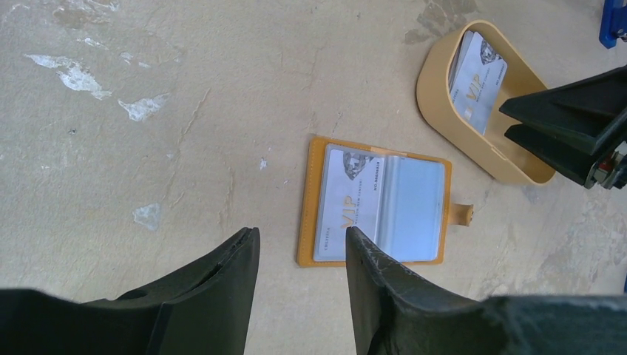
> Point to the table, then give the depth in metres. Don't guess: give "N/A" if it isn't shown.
<185, 111>, 0.215m
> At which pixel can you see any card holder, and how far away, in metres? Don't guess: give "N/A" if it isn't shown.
<414, 211>, 0.292m
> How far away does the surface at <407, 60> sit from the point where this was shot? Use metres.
The estimated depth of the surface at <407, 60> from the camera is 0.301m.
